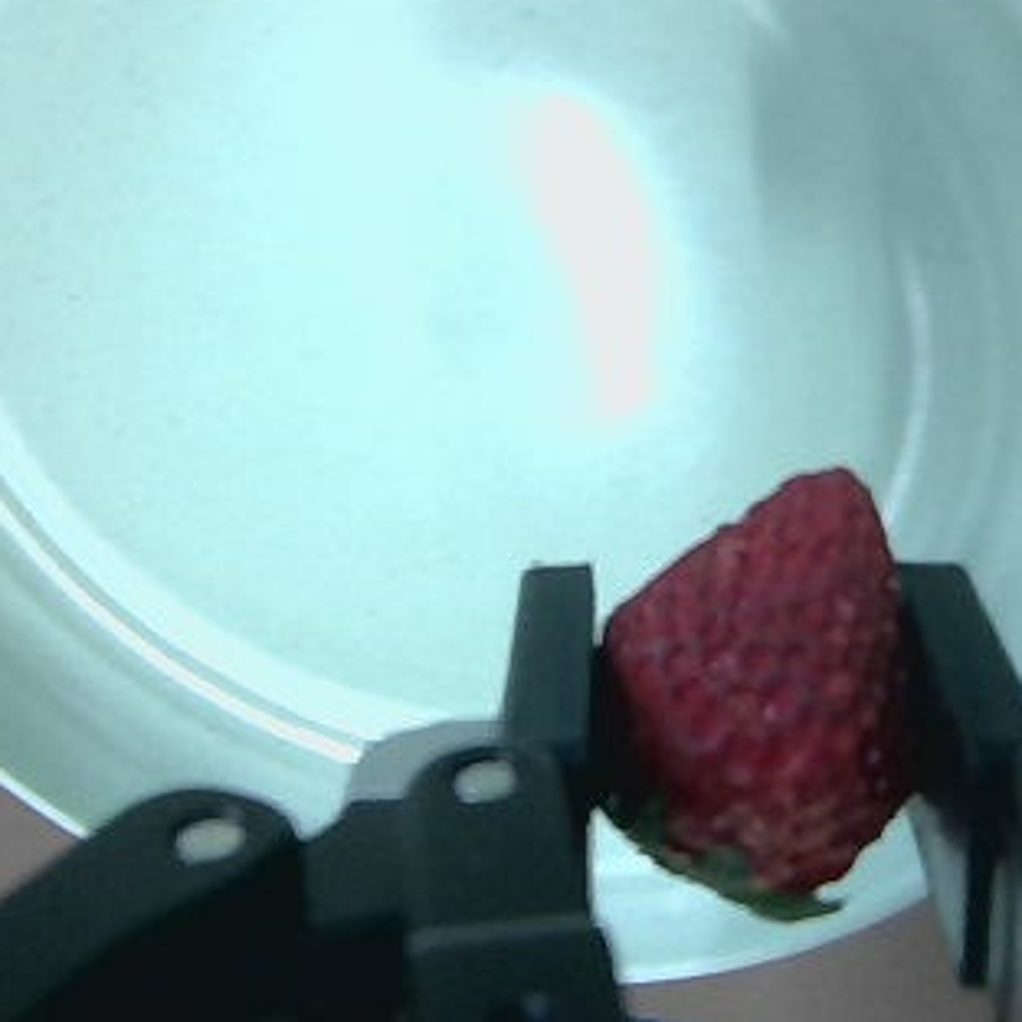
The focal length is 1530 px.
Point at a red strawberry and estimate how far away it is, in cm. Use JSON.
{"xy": [755, 660], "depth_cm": 13.5}
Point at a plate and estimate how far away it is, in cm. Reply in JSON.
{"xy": [325, 109], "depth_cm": 19.4}
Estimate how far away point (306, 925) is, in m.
0.10
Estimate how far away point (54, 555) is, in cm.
23.5
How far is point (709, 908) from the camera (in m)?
0.23
